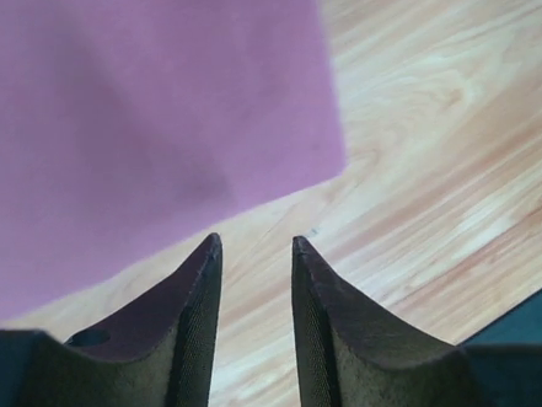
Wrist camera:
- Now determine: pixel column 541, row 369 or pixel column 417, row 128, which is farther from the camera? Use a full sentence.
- Of pixel column 541, row 369 and pixel column 417, row 128, the camera is farther from pixel column 417, row 128.
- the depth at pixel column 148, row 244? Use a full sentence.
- The estimated depth of pixel column 148, row 244 from the camera is 8.0 in.
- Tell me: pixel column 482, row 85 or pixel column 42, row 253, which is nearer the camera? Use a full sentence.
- For pixel column 482, row 85 versus pixel column 42, row 253, closer to the camera is pixel column 42, row 253.
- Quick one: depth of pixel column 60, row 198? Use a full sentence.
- The camera sees pixel column 60, row 198 at a depth of 7.1 in.
